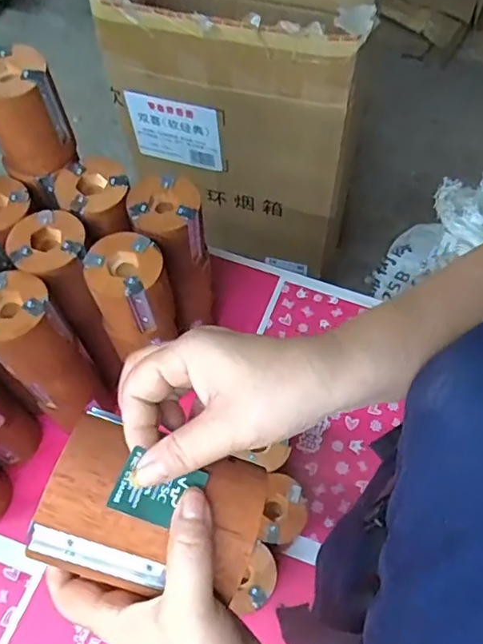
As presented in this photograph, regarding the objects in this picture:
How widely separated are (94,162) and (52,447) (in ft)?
3.761

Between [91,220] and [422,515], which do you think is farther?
[91,220]

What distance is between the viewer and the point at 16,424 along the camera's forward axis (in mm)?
710

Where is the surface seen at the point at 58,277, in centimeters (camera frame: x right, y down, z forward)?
(-18.6, -4.5, 57.7)

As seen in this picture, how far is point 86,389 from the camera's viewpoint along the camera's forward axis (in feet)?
2.290

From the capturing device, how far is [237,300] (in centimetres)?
94.7

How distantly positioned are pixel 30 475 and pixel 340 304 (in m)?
0.516

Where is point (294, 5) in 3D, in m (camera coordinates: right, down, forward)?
(0.102, -0.600, 1.060)

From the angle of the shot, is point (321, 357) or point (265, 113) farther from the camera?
point (265, 113)

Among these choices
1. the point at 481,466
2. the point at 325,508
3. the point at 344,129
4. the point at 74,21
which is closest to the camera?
the point at 481,466

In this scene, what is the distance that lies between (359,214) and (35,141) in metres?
1.164

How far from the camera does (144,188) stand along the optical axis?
122.2 cm

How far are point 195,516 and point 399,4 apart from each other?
1.861 m

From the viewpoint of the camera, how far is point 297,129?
986mm

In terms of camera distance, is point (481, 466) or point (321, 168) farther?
point (321, 168)

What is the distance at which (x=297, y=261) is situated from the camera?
1.326 m

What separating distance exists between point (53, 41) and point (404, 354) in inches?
85.27

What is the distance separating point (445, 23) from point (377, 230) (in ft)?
2.257

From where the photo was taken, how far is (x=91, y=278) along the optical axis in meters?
0.556

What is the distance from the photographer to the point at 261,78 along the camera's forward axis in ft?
2.996

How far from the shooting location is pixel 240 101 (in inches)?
38.14

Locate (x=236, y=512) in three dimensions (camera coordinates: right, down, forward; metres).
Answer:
(-0.002, 0.093, 0.267)

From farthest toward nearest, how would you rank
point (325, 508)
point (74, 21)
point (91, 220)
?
point (74, 21) → point (325, 508) → point (91, 220)
